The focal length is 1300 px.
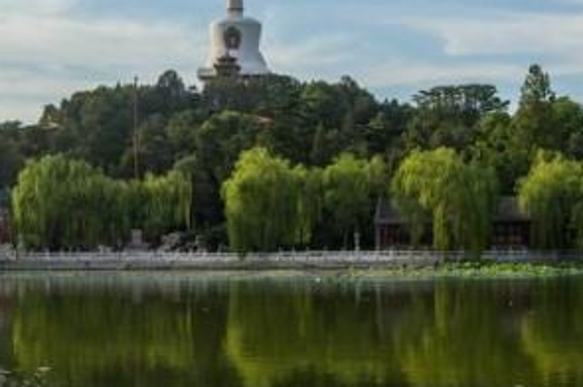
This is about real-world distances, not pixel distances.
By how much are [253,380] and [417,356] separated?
4240 mm

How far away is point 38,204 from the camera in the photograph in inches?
2614

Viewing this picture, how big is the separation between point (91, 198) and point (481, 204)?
20.8 meters

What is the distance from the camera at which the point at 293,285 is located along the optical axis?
49.2 m

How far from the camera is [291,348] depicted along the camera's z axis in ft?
82.1

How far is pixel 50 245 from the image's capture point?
68.4 m

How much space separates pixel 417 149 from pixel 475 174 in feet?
50.1

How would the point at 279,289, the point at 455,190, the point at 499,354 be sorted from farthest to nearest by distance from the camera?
1. the point at 455,190
2. the point at 279,289
3. the point at 499,354

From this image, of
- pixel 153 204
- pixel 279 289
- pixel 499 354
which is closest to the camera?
pixel 499 354

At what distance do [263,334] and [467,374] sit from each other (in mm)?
7896

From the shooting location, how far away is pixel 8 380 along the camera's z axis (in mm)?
21296

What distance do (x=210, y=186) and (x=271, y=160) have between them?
13686mm

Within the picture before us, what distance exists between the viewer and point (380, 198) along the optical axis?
68004 mm

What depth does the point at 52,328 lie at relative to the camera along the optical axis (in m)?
30.9

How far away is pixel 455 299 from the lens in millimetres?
39386

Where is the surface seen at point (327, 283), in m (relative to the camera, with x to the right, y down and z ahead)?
(1.35, 3.44, 49.95)

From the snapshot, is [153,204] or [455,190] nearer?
[455,190]

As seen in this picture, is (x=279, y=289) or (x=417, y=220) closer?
(x=279, y=289)

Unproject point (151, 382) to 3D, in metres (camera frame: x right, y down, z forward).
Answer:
(-2.22, 2.98, 20.54)

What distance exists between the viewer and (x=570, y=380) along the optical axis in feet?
65.8

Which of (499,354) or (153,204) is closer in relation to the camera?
(499,354)

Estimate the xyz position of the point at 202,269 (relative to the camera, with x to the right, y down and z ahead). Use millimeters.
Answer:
(-4197, 3589, 61312)

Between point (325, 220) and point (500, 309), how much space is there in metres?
31.9
